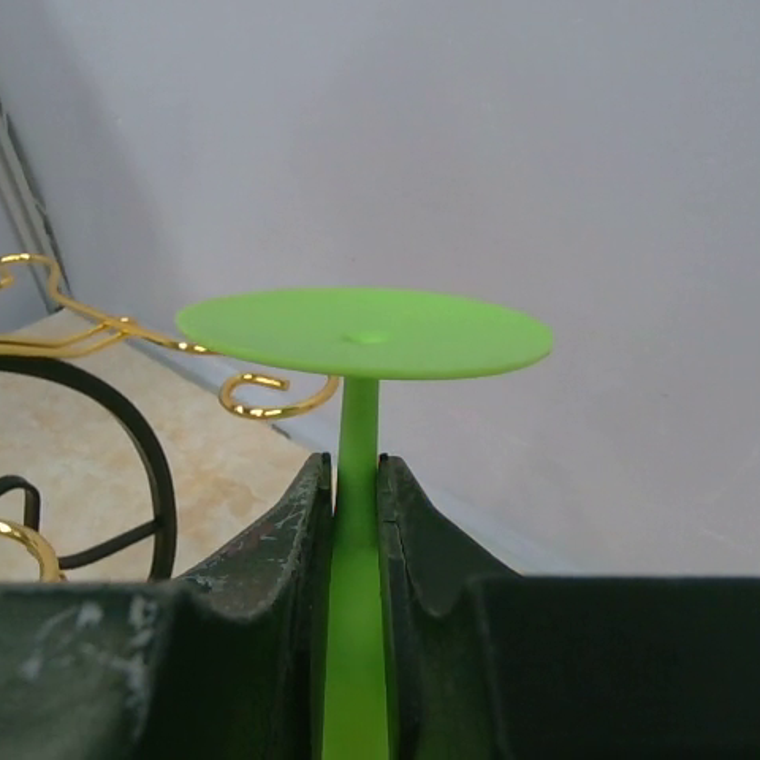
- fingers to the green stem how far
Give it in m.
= 0.055
